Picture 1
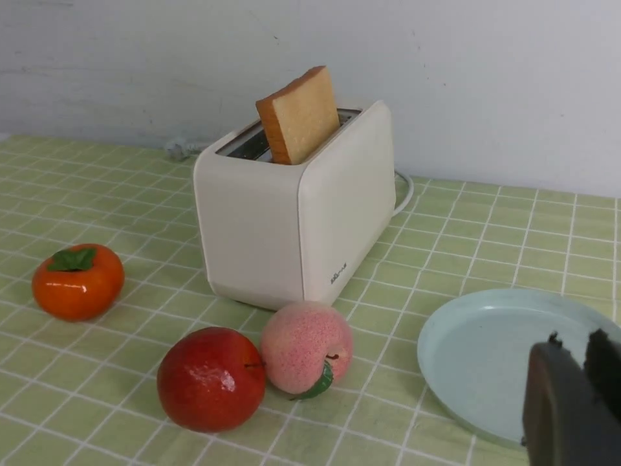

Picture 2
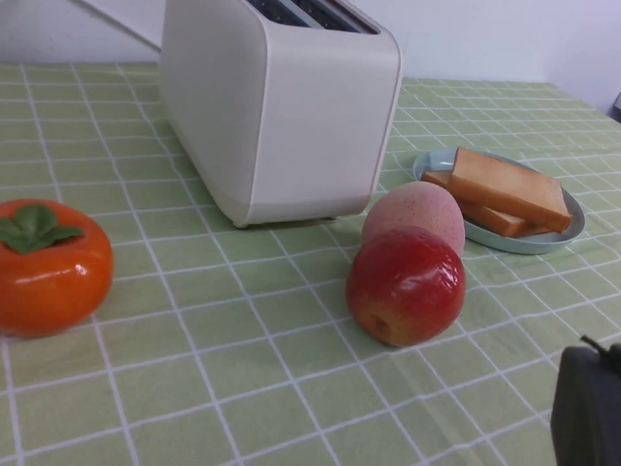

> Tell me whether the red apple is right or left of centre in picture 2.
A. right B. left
A
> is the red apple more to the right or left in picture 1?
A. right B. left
B
